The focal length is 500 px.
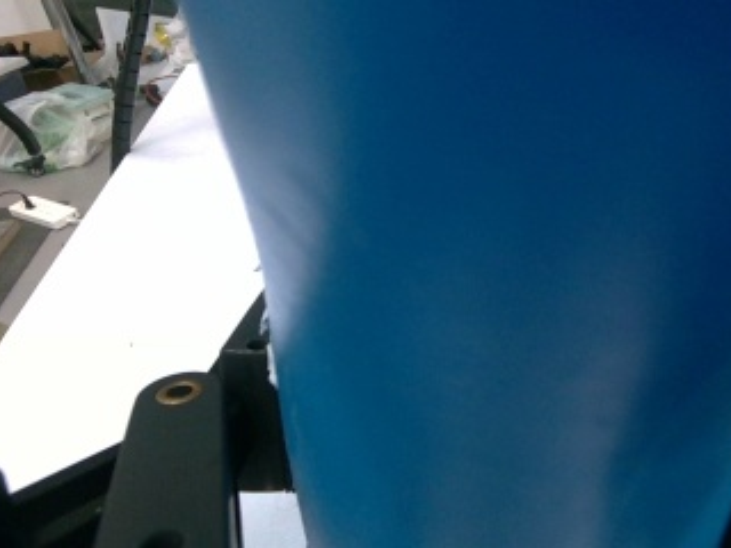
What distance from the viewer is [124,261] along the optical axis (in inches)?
9.73

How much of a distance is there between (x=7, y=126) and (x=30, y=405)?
2078 mm

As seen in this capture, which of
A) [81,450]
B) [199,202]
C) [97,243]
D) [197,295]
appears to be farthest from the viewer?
[199,202]

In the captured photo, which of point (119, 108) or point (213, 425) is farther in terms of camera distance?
point (119, 108)

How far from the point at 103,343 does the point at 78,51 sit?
109.65 inches

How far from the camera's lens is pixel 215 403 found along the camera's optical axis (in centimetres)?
7.7

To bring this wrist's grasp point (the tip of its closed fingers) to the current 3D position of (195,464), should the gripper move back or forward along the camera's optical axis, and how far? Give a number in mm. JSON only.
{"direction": "back", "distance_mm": 48}

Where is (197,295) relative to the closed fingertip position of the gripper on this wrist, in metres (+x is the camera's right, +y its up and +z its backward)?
(-0.089, -0.003, -0.111)

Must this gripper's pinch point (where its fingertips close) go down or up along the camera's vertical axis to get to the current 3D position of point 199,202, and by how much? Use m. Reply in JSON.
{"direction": "up", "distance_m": 0.047}

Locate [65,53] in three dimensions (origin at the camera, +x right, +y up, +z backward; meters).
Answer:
(-1.468, 1.084, -2.523)

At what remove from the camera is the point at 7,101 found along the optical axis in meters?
2.03

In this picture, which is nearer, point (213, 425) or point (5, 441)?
point (213, 425)

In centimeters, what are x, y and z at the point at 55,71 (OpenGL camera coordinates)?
(-140.7, 92.5, -235.0)

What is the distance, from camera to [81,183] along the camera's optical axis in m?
1.84

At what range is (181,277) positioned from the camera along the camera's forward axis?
0.769 ft

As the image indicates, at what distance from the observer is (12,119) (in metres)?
1.80

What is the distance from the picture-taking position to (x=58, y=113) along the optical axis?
6.431 feet

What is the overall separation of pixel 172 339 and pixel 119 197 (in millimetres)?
137

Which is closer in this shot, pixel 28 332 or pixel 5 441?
pixel 5 441

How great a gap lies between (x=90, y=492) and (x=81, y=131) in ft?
7.32

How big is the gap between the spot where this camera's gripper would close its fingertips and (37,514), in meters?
0.08

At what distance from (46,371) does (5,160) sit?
2.19m

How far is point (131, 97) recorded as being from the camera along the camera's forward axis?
33.1cm

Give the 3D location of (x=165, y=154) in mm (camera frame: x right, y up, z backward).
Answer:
(-134, 81, -343)

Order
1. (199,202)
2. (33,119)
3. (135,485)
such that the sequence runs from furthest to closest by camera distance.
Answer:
(33,119) → (199,202) → (135,485)

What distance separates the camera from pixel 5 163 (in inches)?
76.63

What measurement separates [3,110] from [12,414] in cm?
204.4
